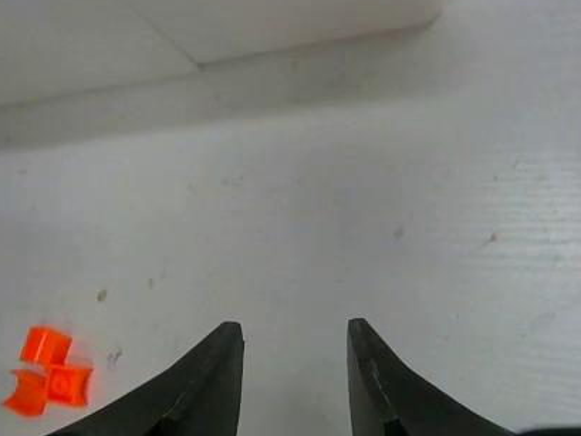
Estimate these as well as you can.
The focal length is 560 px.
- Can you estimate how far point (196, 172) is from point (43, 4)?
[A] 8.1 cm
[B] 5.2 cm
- A
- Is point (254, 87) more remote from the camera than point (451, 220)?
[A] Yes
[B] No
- A
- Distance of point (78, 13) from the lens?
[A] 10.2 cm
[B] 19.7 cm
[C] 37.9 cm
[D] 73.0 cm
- B
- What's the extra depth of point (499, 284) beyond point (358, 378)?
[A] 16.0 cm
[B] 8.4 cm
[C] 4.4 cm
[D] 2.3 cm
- B
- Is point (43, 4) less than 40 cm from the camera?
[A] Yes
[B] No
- A
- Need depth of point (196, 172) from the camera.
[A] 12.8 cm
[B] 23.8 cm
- B
